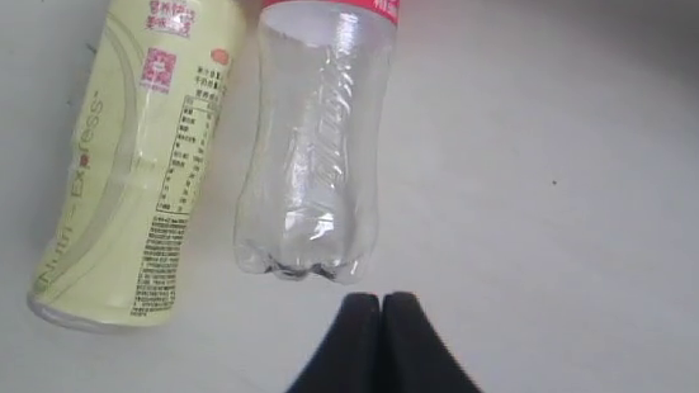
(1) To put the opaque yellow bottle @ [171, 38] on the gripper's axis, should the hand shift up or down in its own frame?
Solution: up
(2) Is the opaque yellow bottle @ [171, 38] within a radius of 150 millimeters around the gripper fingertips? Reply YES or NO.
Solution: NO
